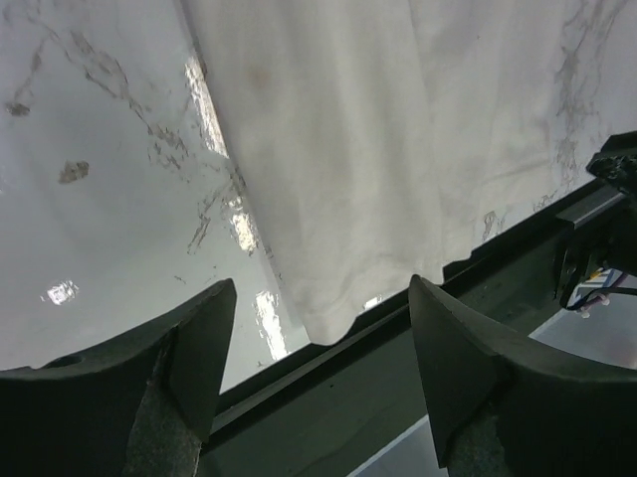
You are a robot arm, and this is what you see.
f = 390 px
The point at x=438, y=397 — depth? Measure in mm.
112 millimeters
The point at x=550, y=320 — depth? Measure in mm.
434 millimeters
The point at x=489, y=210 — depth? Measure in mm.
292 millimeters
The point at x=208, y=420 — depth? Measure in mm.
116 millimeters
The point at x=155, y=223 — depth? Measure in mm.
163 millimeters
